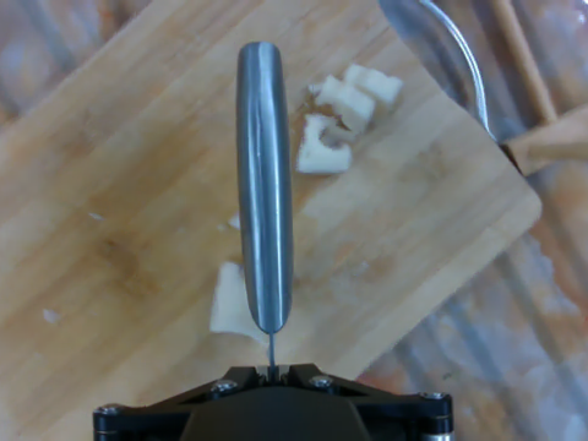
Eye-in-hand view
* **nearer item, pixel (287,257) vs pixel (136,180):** Pixel (287,257)
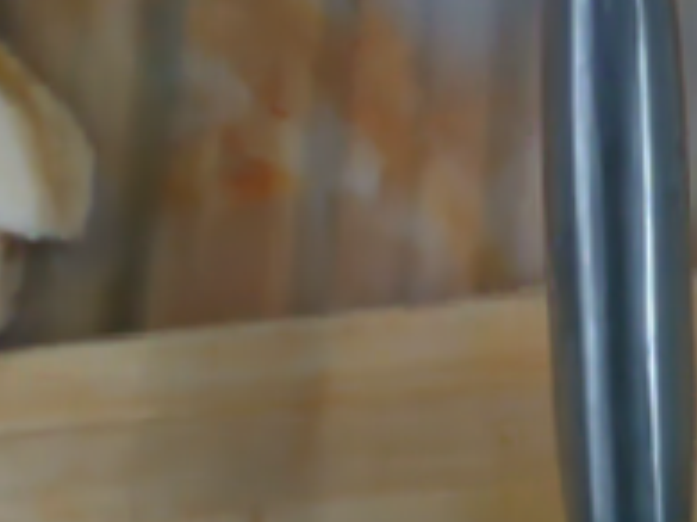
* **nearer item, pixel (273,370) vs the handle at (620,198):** The handle at (620,198)
